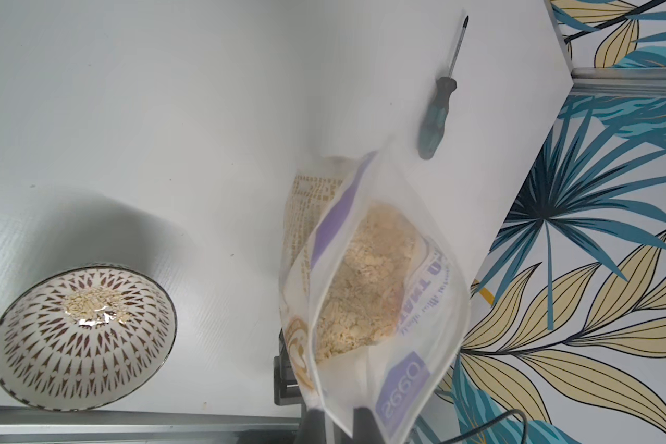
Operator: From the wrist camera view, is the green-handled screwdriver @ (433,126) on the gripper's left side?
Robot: no
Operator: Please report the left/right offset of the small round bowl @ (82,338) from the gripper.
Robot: 0.214 m left
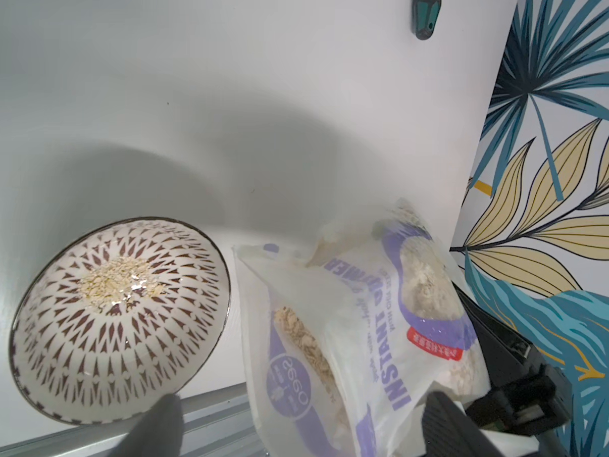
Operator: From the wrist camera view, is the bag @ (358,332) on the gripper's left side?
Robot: no
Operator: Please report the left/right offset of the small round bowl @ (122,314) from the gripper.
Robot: 0.119 m left
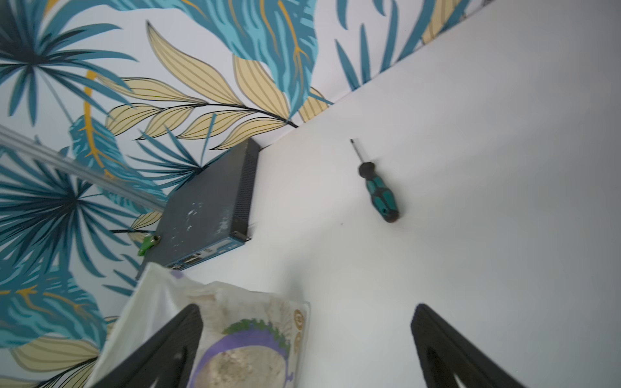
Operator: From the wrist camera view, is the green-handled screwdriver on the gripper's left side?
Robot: no
